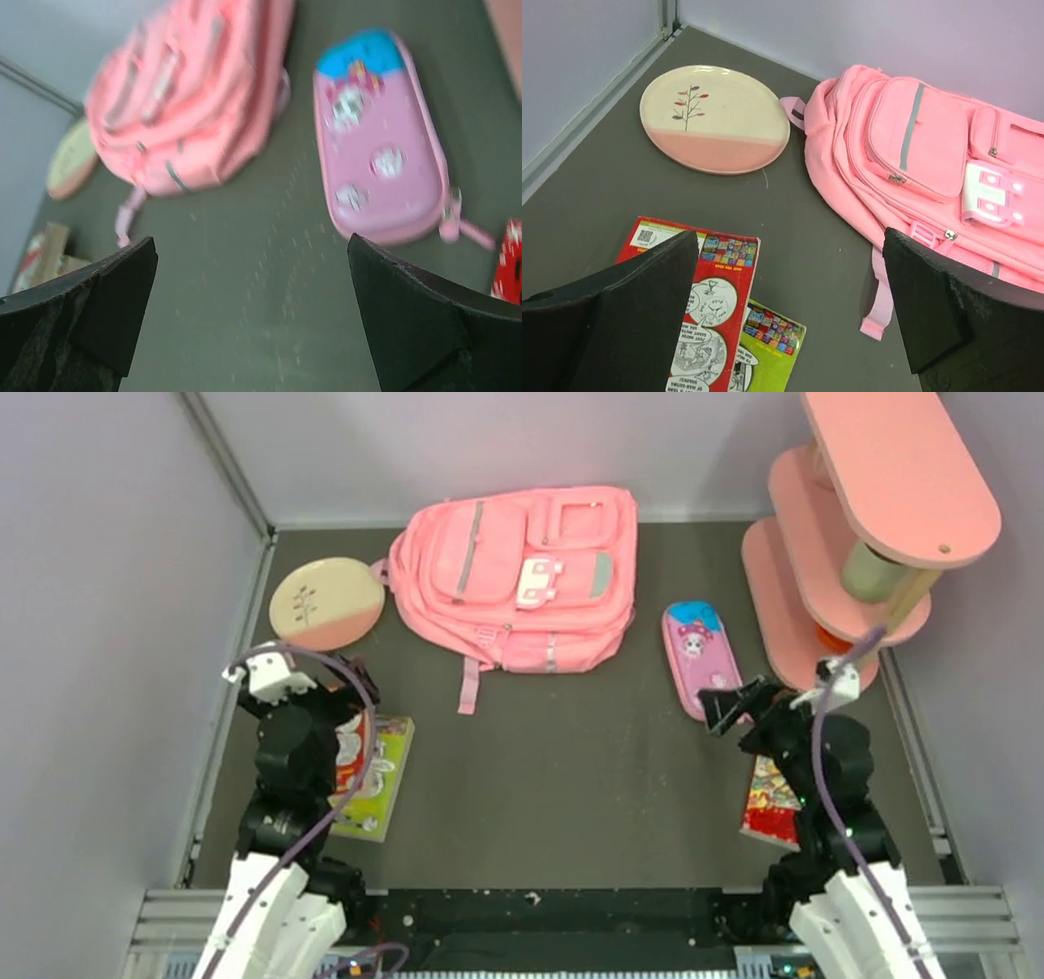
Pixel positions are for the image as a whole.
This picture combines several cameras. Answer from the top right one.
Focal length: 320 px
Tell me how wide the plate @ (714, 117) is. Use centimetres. 20.7 cm
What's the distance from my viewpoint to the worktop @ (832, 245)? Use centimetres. 40.7 cm
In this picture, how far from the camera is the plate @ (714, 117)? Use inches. 17.9 in
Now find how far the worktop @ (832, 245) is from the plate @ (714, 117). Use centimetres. 24.2 cm
